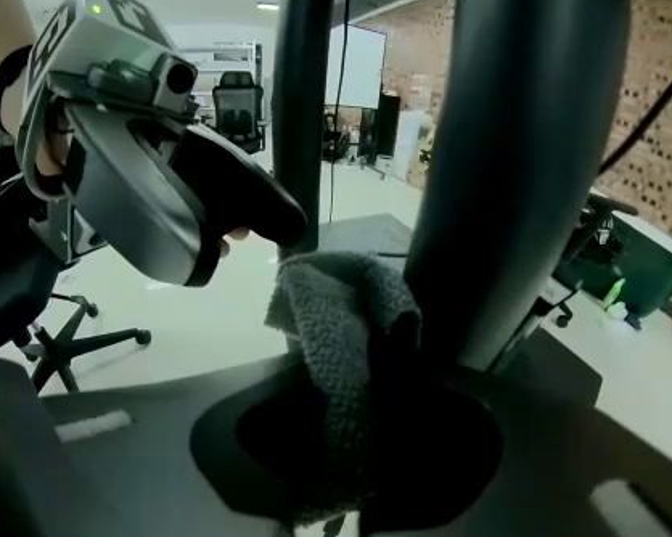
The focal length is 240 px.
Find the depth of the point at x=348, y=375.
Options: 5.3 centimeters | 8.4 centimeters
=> 8.4 centimeters
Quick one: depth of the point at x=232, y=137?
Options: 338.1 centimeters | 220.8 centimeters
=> 220.8 centimeters
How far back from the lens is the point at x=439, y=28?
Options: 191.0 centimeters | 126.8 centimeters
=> 191.0 centimeters
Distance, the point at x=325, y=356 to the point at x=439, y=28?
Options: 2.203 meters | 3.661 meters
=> 3.661 meters
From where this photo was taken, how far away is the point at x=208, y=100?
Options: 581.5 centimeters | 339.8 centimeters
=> 339.8 centimeters
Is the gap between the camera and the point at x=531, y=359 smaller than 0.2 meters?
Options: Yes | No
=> No
